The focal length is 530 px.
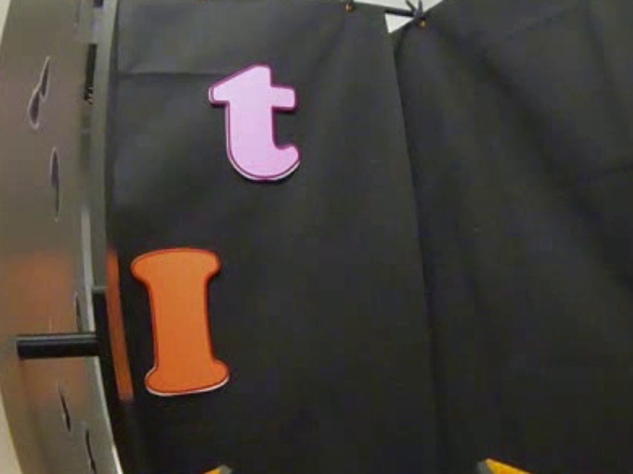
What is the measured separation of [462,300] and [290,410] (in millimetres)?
467

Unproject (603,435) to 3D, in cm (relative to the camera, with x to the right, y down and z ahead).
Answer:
(53.9, 43.3, 81.3)

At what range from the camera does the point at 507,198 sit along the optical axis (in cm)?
103.3

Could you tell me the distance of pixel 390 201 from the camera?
1191 mm

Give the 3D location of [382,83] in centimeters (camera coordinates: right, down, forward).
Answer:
(16.3, -43.7, 124.1)

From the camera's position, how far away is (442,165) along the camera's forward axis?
118.2 centimetres

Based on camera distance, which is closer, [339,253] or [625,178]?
[625,178]

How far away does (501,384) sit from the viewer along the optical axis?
1028 millimetres

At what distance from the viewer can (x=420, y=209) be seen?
124.9cm

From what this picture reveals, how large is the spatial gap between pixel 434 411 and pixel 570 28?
3.355 feet

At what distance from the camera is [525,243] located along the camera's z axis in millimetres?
994

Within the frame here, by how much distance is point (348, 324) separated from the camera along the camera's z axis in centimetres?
110.5

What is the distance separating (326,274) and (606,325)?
583 mm

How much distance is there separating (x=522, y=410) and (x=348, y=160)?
2.403 feet

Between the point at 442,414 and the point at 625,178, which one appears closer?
the point at 625,178

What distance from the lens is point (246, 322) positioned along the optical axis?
102.4 centimetres

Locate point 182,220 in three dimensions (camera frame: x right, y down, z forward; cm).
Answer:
(-26.6, -3.6, 100.1)

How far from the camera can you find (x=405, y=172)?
1.221 m

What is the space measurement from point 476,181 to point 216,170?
563 mm

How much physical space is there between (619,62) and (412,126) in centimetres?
57.1
